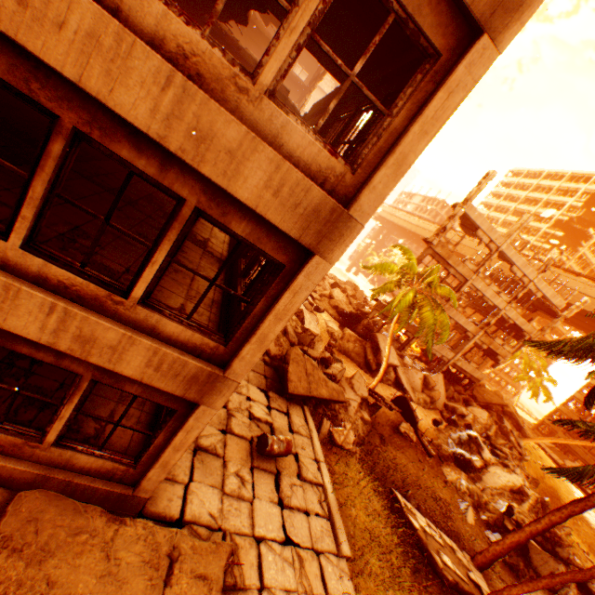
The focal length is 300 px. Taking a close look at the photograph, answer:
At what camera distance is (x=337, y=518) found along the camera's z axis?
27.0 feet

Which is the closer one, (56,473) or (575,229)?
(56,473)

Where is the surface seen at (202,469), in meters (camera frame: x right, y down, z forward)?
(-2.24, 4.06, 7.00)

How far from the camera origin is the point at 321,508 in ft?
27.1

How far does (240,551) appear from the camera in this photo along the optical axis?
6.06m

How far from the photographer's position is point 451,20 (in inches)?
127

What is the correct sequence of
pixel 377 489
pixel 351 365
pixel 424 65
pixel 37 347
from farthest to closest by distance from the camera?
pixel 351 365 > pixel 377 489 > pixel 37 347 > pixel 424 65

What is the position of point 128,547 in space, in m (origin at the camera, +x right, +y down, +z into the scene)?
(-2.63, 3.89, 4.64)

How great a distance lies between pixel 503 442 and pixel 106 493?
26534mm

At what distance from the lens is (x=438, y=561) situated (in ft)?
31.1

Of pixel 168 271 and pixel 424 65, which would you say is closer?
pixel 424 65

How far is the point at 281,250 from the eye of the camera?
13.2 feet

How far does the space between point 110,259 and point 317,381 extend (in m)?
9.51

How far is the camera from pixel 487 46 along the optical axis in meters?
3.29

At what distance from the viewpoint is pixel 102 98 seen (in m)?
2.92

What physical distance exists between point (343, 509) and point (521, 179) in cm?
8328

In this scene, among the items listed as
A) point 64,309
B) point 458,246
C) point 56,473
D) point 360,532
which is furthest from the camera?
point 458,246

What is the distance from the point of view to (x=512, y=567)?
12.6 meters

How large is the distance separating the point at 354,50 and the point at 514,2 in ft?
10.9

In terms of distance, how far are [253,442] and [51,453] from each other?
4938 mm

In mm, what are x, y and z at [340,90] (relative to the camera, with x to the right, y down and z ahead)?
(496, -2372, 3412)

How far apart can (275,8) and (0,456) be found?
387 inches

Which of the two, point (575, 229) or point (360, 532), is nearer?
point (360, 532)
